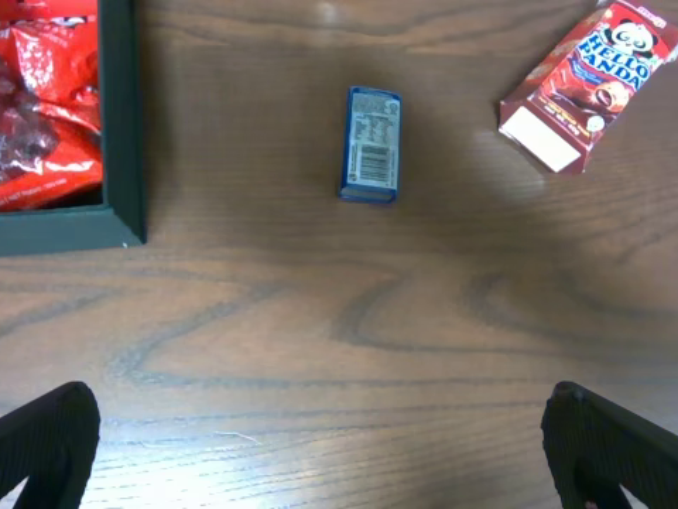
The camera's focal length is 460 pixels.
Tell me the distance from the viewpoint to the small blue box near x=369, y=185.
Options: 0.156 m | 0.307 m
0.307 m
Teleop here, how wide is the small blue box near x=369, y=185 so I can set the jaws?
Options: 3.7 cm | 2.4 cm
3.7 cm
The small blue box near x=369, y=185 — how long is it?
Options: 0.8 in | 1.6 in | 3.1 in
3.1 in
